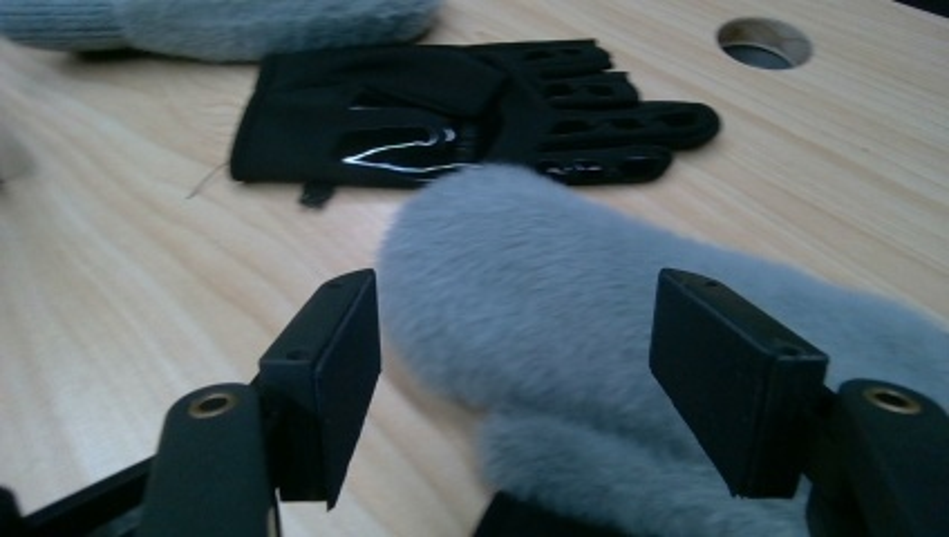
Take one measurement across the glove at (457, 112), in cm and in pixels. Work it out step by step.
Actual size ≈ 21.8 cm
Endpoints: (244, 115), (712, 110)
Apparent size = √((712 − 244)² + (115 − 110)²) = 468 px
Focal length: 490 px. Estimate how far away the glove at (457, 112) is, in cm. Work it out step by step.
Distance = focal length × actual size / apparent size = 490 × 21.8 / 468 = 22.8 cm
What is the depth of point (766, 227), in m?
0.200
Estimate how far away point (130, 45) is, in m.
0.262
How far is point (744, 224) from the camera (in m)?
0.201
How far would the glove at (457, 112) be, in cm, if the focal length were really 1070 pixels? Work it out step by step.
Distance = focal length × actual size / apparent size = 1070 × 21.8 / 468 = 49.8 cm
